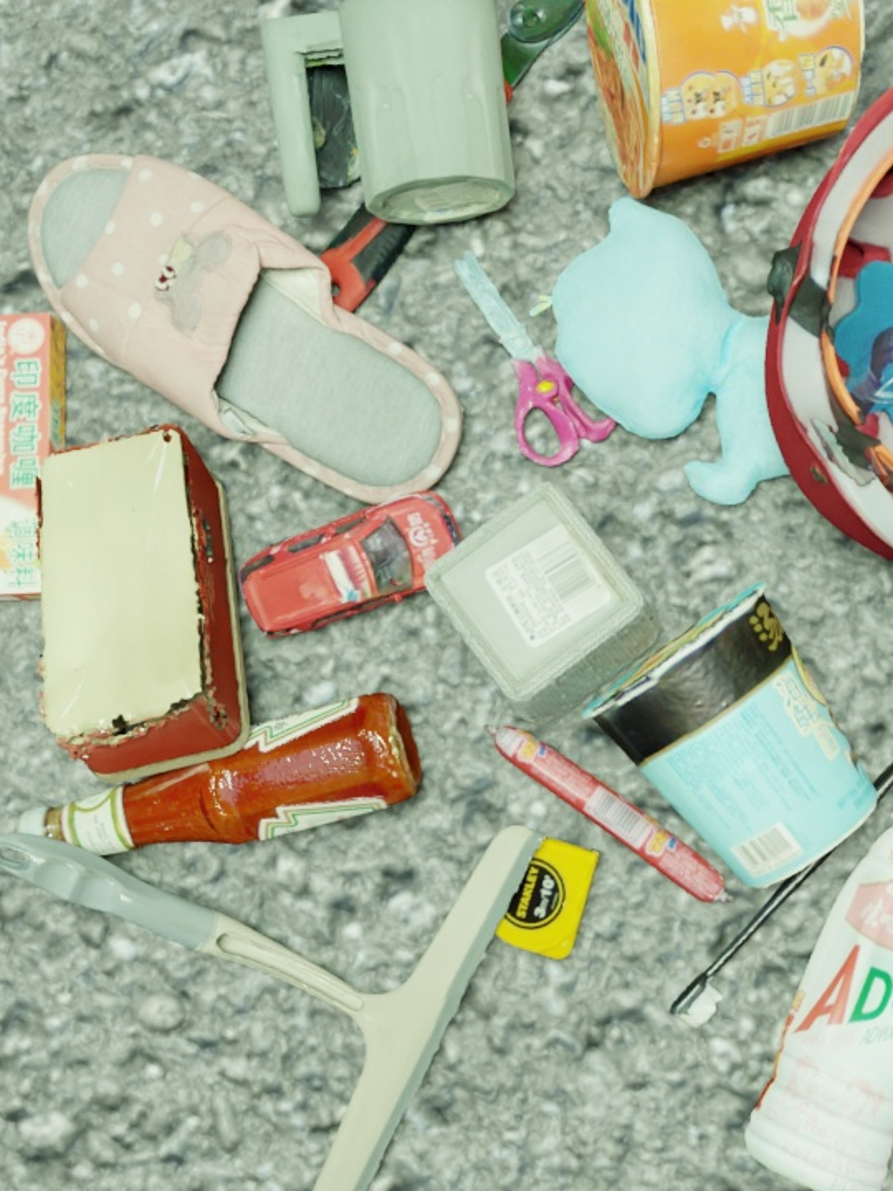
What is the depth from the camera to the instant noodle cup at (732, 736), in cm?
74.2
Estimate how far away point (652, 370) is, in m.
0.767
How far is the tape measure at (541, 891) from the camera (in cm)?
77.2
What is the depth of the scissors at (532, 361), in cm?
81.9
